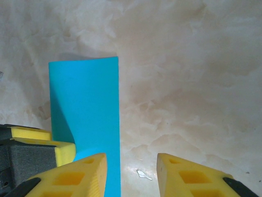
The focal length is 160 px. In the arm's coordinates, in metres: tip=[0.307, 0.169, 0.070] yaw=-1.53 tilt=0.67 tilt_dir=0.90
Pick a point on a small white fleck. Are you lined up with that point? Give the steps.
Small white fleck: at (143, 175)
Going straight down, the gripper lands at: (166, 137)
Offset right in the image ~ -0.024 m
Offset up in the image ~ -0.041 m
Image right, in the arm's axes = (cos(yaw), sin(yaw)) = (cos(-1.53), sin(-1.53)) = (0.041, -0.999)
Image up, in the arm's axes = (-sin(yaw), cos(yaw)) = (0.999, 0.041)
Move = offset right * image right + offset up * image up = -0.024 * (0.041, -0.999) + (-0.041) * (0.999, 0.041) = (-0.042, 0.022) m
New position = tip + move = (0.307, 0.169) + (-0.042, 0.022) = (0.265, 0.191) m
Length of the move = sqrt((-0.042)**2 + 0.022**2) = 0.047 m
Lined up (within 0.02 m)? 0.047 >= 0.02, so no
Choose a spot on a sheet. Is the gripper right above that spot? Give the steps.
Sheet: at (90, 102)
Going straight down, the gripper lands at: (166, 137)
Offset right in the image ~ -0.090 m
Offset up in the image ~ 0.030 m
Image right, in the arm's axes = (cos(yaw), sin(yaw)) = (cos(-1.53), sin(-1.53)) = (0.041, -0.999)
Image up, in the arm's axes = (-sin(yaw), cos(yaw)) = (0.999, 0.041)
Move = offset right * image right + offset up * image up = -0.090 * (0.041, -0.999) + 0.030 * (0.999, 0.041) = (0.026, 0.091) m
New position = tip + move = (0.307, 0.169) + (0.026, 0.091) = (0.333, 0.260) m
Length of the move = sqrt(0.026**2 + 0.091**2) = 0.095 m
Lined up (within 0.02 m)? 0.095 >= 0.02, so no
